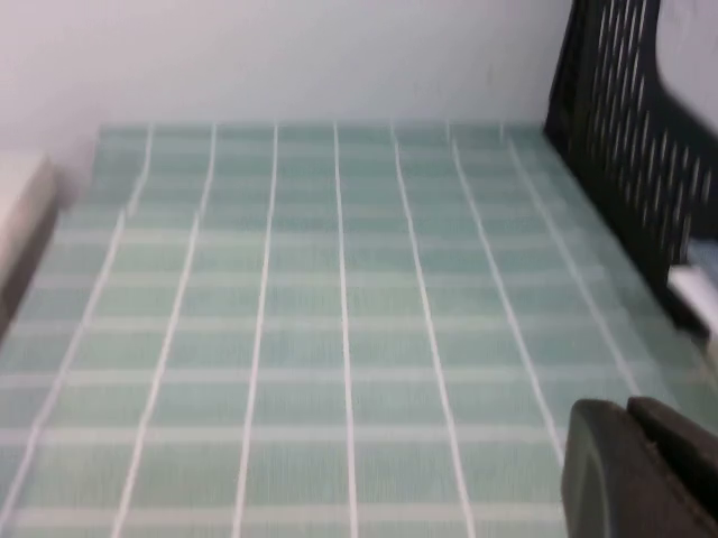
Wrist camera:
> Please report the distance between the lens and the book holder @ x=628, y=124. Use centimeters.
around 45.3 cm
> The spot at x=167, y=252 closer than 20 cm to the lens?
no
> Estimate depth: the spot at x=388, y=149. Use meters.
around 0.567 m
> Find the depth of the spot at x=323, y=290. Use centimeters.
around 41.8 cm
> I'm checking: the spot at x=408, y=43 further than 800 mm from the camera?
no
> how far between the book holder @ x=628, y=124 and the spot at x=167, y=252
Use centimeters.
around 31.3 cm
